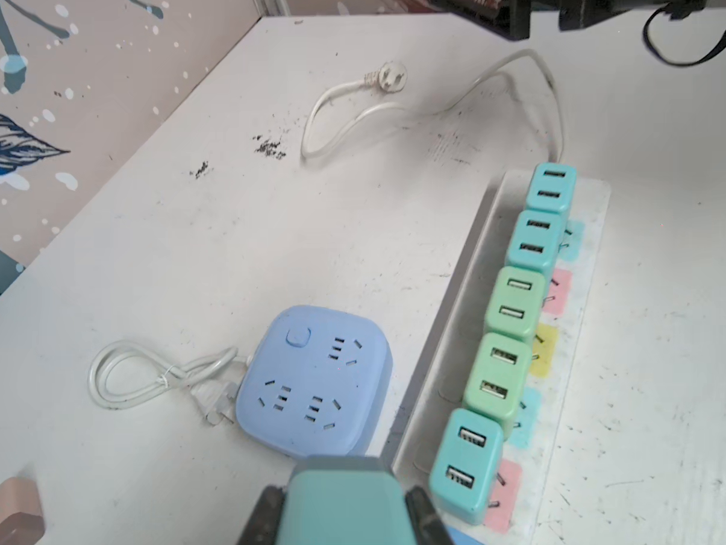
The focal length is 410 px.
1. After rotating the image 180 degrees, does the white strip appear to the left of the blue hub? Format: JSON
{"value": "yes"}
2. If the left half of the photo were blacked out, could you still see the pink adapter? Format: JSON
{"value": "no"}
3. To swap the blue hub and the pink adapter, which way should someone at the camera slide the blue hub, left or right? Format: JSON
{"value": "left"}
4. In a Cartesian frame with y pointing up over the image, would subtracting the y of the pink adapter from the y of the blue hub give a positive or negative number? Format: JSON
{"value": "positive"}
